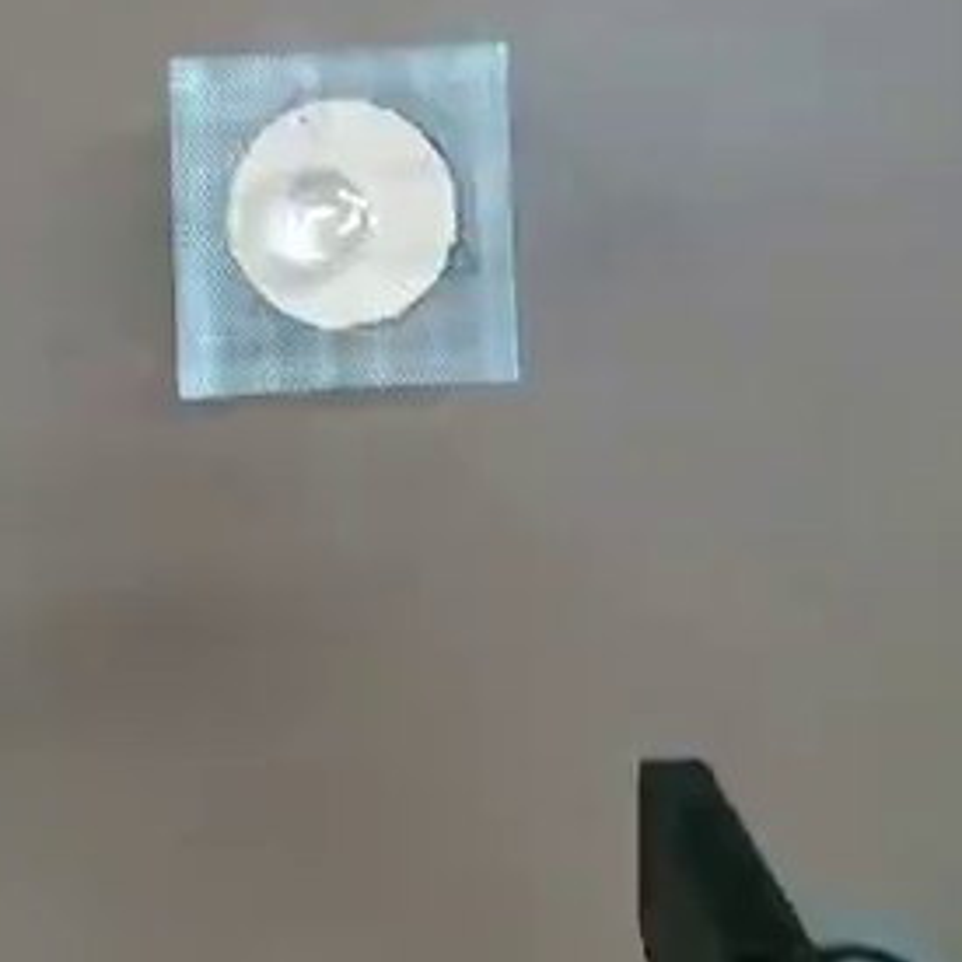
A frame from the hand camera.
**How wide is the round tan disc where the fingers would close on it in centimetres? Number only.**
8.3

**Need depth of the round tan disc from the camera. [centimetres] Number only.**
49.5

